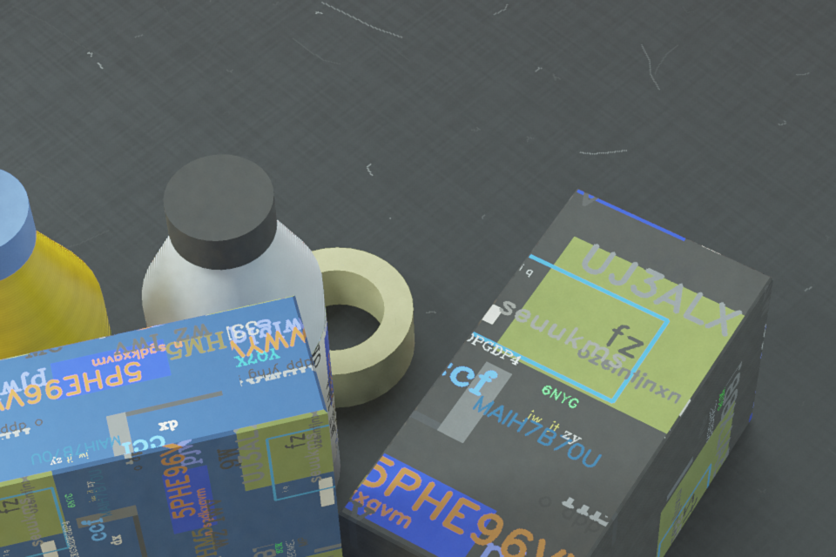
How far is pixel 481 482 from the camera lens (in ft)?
2.192

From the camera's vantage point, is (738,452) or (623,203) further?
(623,203)

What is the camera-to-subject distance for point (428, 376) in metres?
0.783

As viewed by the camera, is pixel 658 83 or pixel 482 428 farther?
pixel 658 83

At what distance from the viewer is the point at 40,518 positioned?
57.9cm

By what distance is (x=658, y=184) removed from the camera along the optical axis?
0.828 meters

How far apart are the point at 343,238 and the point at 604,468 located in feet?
0.588

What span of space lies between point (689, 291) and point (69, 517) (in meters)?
0.212

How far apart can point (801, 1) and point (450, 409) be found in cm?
27.2

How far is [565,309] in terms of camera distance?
0.703m

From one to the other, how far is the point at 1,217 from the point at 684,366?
0.200 metres

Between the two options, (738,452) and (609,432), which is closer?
(609,432)

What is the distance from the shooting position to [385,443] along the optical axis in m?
0.768

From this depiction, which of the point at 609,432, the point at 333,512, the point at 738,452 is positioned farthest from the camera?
the point at 738,452

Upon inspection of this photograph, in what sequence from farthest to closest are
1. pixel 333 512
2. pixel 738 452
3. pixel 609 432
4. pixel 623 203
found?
pixel 623 203 > pixel 738 452 > pixel 609 432 > pixel 333 512

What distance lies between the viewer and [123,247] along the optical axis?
81.8 centimetres

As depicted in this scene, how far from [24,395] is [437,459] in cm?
14.0

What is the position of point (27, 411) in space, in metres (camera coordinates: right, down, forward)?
(-0.093, 0.032, 0.576)

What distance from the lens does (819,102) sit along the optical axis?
848 millimetres

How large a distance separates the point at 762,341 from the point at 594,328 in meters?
0.064

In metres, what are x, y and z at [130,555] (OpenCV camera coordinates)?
(-0.072, 0.069, 0.602)

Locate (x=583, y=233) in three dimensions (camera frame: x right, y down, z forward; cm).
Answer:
(5.0, -1.3, 71.9)

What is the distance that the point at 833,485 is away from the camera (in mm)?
754
